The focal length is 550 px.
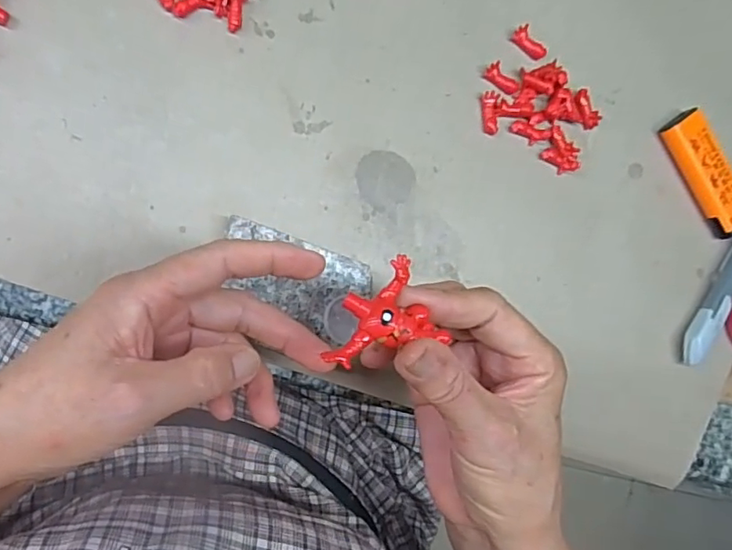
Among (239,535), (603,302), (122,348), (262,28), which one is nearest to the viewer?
(122,348)

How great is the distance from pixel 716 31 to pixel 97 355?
0.422m

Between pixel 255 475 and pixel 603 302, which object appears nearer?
pixel 255 475

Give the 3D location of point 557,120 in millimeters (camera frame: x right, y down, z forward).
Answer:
(112, -91, 361)

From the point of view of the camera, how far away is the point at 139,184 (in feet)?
0.935

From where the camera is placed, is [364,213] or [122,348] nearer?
[122,348]

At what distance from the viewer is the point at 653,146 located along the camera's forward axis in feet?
1.216

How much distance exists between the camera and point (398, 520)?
37.9 centimetres

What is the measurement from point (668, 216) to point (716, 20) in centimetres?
13.3

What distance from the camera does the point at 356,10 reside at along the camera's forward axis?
328mm

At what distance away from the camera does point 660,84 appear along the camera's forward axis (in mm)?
382

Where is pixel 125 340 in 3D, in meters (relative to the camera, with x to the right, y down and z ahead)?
(-0.090, 0.025, 0.194)

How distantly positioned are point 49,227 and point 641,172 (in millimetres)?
346

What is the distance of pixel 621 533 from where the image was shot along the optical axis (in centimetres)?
127.9

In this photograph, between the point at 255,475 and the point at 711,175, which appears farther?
the point at 711,175

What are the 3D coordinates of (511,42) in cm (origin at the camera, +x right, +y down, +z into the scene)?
(8.2, -13.4, 35.3)

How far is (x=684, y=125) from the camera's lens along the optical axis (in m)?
0.366

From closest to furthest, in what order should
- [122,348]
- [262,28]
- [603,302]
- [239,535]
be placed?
[122,348] → [239,535] → [262,28] → [603,302]

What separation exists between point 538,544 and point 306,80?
262 millimetres

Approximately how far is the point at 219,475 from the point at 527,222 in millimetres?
246

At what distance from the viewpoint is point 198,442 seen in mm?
320

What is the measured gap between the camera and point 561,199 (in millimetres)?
355

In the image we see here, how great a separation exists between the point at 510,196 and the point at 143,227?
21.3cm
